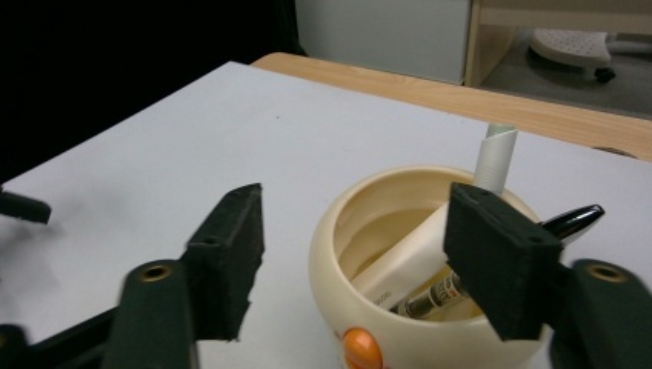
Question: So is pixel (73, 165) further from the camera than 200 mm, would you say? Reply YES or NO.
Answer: YES

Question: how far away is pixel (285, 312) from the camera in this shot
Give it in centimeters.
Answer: 22.9 cm

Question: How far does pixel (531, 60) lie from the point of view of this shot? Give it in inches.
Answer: 63.5 in

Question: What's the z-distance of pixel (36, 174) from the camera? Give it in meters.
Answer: 0.427 m

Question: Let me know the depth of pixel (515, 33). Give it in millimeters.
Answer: 1717 mm

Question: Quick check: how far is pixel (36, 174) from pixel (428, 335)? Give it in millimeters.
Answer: 519 mm

